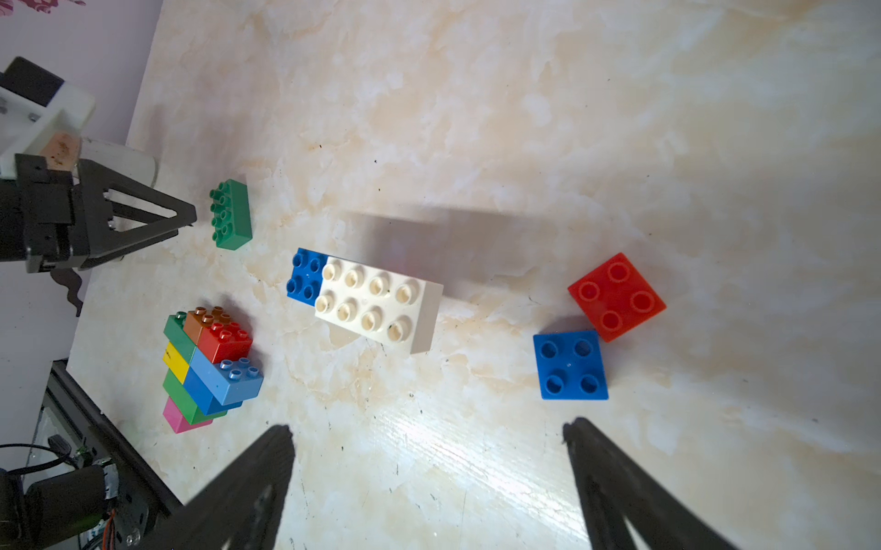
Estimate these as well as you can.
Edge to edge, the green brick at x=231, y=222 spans 0.038 metres.
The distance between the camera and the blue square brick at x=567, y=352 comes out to 0.165 metres.
